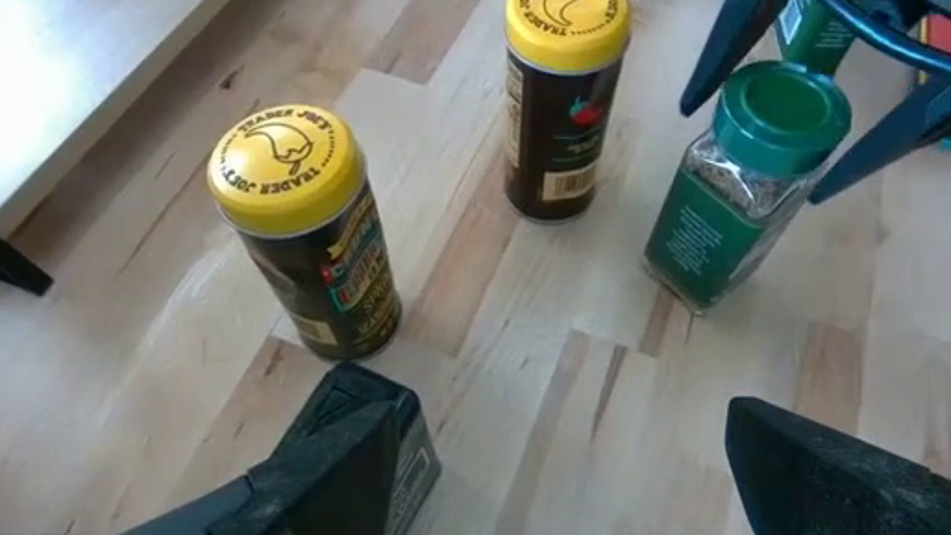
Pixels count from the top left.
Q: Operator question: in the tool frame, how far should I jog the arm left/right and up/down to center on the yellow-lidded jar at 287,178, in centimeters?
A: Left 7.6 cm and up 3.5 cm.
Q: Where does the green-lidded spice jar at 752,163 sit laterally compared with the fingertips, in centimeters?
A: Right 7.6 cm.
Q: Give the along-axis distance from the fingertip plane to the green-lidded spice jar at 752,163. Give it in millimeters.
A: About 115 mm.
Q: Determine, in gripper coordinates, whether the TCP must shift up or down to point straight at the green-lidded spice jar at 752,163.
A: Up.
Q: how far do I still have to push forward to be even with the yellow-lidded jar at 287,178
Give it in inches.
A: About 3.6 in.
